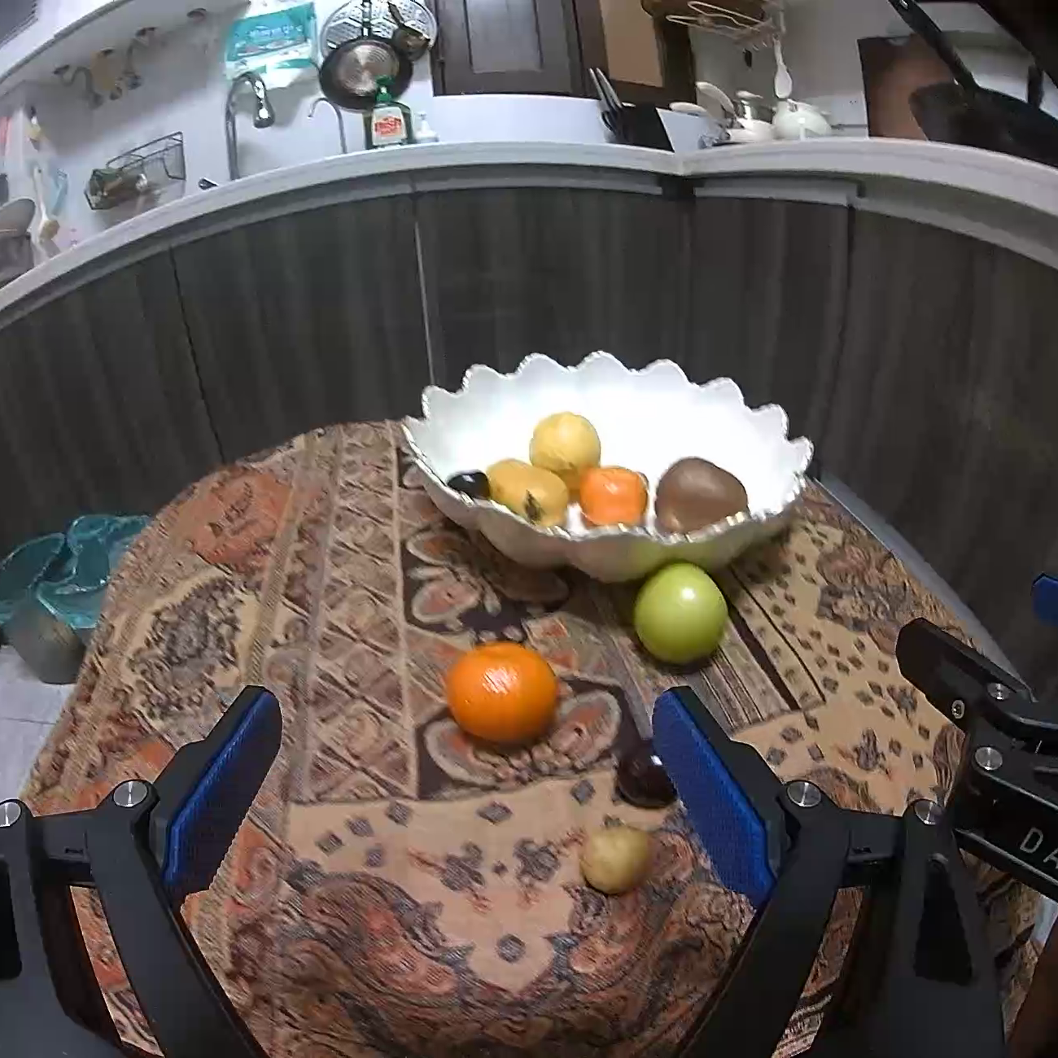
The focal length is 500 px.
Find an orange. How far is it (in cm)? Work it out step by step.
Position in the image: (502, 692)
Edges: (446, 693), (557, 693)
Apparent span = 557 − 446 = 111 px
Physical span ≈ 4.6 cm
Depth = focal length × physical span ÷ apparent span = 500 × 4.6 ÷ 111 = 20.7 cm
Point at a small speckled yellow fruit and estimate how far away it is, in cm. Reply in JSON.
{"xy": [565, 442], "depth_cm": 32.9}
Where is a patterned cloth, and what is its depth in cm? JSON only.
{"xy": [398, 898], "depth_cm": 15.3}
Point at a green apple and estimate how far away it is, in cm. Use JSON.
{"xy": [678, 604], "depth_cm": 21.9}
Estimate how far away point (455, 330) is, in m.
0.740
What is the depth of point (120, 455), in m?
0.790
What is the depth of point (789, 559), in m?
0.287
